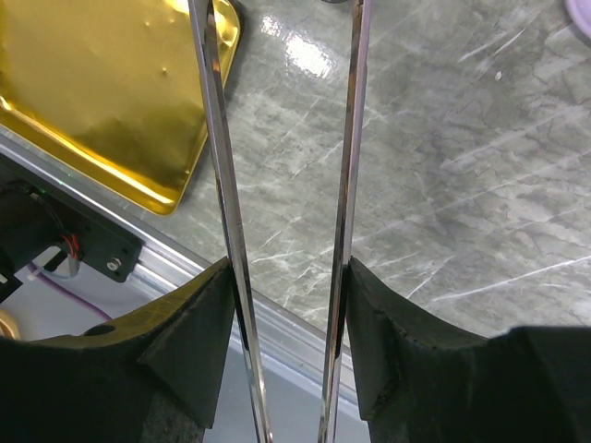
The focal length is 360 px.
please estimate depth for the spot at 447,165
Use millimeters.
228 mm
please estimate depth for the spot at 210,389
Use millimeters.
109 mm
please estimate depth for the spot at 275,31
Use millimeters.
209 mm
